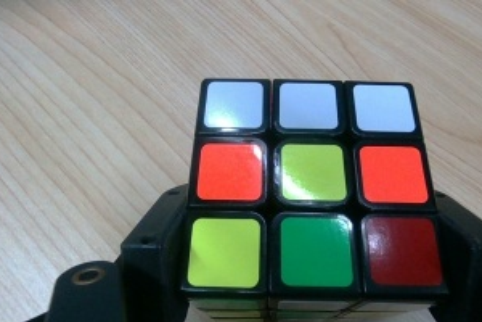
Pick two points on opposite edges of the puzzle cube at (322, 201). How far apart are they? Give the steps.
Physical size: about 5.4 cm
Edge pixels: (188, 201), (434, 201)
Size in the image = 434 - 188 = 246 px
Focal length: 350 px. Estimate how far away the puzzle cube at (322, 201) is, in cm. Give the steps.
Distance from the camera = focal length * physical size / size in the image = 350 * 5.4 / 246 = 7.7 cm
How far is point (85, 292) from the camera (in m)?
0.061
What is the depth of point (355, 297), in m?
0.069
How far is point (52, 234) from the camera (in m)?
0.135
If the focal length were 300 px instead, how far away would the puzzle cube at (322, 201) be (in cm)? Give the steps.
Distance from the camera = focal length * physical size / size in the image = 300 * 5.4 / 246 = 6.6 cm
